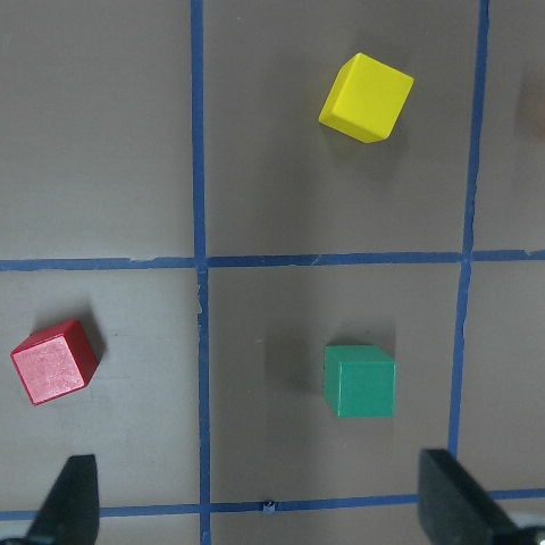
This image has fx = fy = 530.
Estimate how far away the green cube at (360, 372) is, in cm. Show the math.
Real span ~ 6.4 cm
Edge pixels: (360, 345), (360, 417)
Apparent span = 417 - 345 = 72 px
Distance from the camera = focal length * real span / apparent span = 530 * 6.4 / 72 = 47.1 cm
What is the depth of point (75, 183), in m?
0.456
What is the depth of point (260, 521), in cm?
51.3
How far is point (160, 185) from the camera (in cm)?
45.9
